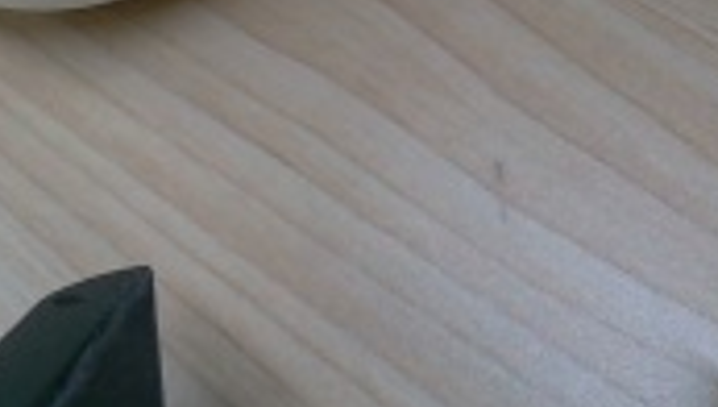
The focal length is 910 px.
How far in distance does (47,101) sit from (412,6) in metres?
0.061

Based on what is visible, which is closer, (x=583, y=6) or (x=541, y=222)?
(x=541, y=222)

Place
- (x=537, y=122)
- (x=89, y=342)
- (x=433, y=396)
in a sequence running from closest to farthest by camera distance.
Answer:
(x=89, y=342)
(x=433, y=396)
(x=537, y=122)

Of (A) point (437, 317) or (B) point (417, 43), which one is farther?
(B) point (417, 43)

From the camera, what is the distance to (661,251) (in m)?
0.126

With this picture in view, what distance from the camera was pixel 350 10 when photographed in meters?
0.152

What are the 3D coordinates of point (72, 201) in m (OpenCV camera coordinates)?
(-0.042, 0.000, 0.133)

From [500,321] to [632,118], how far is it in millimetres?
41

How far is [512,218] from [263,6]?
57 millimetres

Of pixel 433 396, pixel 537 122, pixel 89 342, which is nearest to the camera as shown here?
pixel 89 342

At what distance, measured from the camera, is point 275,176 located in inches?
5.30

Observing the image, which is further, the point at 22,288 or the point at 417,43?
the point at 417,43

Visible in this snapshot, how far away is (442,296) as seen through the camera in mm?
123

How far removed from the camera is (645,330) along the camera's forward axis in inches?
4.69

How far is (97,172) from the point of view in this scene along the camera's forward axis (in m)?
0.136

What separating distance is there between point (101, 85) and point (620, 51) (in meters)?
0.083

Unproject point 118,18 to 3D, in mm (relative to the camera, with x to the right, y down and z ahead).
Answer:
(-40, -30, 153)

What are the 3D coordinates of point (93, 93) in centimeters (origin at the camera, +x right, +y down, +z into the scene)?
(-4.1, -1.7, 14.4)

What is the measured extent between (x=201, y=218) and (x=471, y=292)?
0.040m

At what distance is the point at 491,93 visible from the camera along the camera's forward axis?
5.58 inches

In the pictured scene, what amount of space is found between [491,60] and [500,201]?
2.7 centimetres

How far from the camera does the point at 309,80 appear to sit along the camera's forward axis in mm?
144

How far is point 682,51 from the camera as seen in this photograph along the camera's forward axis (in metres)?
0.145
